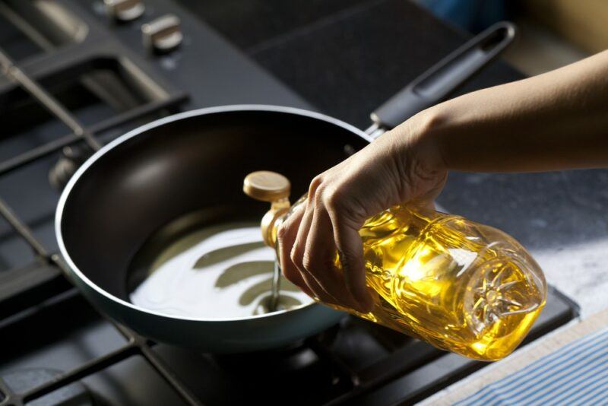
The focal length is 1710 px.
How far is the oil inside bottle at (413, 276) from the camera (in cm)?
110.5
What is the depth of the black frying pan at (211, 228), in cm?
136.0
